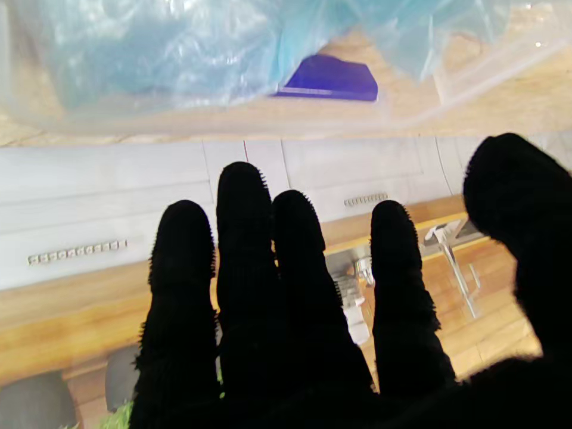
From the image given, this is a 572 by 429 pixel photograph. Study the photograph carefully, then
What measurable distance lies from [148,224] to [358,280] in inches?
10.53

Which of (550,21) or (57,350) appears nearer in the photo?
(550,21)

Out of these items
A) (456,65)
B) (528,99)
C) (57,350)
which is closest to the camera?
(456,65)

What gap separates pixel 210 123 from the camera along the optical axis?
323 millimetres

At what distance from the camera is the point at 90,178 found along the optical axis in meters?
0.35

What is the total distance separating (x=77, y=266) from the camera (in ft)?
1.13

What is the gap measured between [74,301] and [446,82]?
42.6 cm

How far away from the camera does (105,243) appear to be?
0.35 m

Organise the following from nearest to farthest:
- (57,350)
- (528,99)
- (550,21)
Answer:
(550,21) < (57,350) < (528,99)

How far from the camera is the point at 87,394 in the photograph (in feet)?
1.07

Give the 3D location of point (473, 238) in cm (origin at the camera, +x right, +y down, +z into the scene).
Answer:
(33.2, 4.3, 54.0)

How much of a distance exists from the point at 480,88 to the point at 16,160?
47.3 centimetres

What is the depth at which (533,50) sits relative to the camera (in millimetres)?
266

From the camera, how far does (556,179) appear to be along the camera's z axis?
0.205ft

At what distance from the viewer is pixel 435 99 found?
1.151ft

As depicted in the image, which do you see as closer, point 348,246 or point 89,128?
point 89,128

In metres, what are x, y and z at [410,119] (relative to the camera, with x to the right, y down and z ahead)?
(0.160, -0.122, 0.402)

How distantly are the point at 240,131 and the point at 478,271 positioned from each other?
1.469 feet

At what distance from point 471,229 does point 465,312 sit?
14.9cm

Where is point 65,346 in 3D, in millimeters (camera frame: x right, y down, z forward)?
(-206, 125, 330)

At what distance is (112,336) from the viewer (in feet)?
1.12

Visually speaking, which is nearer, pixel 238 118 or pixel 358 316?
pixel 238 118

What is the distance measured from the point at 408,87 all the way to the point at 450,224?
0.31 m
